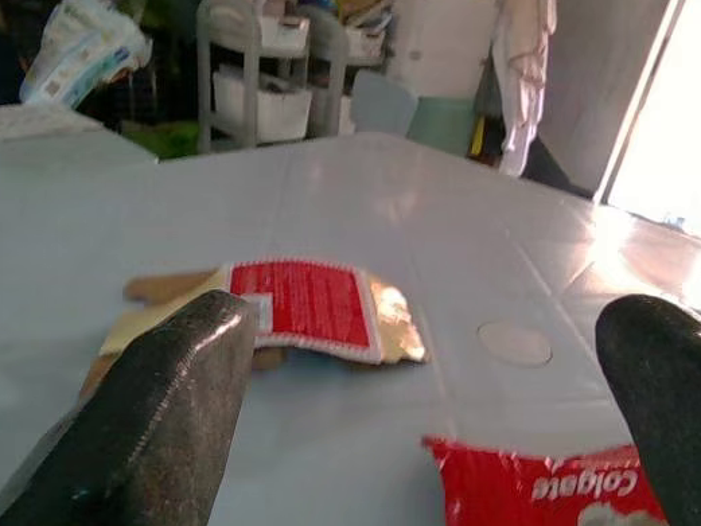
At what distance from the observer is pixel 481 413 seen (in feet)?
0.907

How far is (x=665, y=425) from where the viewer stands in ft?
0.261

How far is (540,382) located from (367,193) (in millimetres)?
302

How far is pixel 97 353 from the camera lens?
0.277 meters

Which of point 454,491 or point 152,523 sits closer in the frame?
point 152,523

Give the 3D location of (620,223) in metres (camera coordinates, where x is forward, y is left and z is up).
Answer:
(0.591, -0.301, 0.043)

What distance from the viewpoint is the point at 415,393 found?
284mm

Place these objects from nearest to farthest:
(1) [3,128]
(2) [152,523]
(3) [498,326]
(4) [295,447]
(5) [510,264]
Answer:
1. (2) [152,523]
2. (4) [295,447]
3. (3) [498,326]
4. (5) [510,264]
5. (1) [3,128]

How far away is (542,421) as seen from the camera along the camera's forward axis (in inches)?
10.92

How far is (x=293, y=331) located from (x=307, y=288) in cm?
4.5

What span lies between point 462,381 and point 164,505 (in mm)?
251

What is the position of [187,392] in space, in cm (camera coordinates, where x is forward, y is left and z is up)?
(7.1, 2.1, -1.7)

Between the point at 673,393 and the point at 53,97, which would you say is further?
the point at 53,97

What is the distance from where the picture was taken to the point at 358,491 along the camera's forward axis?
0.220 metres

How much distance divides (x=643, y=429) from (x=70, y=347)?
269 millimetres

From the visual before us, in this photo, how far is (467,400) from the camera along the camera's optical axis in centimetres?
28.5

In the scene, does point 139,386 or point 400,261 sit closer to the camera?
point 139,386

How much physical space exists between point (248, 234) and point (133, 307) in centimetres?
13.0

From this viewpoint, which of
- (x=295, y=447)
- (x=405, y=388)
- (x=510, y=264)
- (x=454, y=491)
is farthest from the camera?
(x=510, y=264)

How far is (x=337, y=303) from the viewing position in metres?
0.318

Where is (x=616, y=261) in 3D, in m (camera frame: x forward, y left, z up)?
(0.489, -0.245, 0.001)

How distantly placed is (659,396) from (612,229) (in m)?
0.543

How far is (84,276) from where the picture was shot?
342 mm
